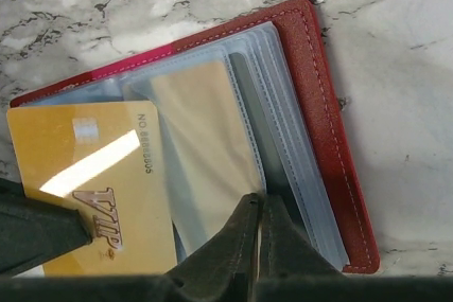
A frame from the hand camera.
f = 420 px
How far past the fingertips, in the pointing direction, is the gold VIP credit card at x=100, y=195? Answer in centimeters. 1.1 centimeters more.
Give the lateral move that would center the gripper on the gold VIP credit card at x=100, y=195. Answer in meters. 0.066 meters to the left, more or less.
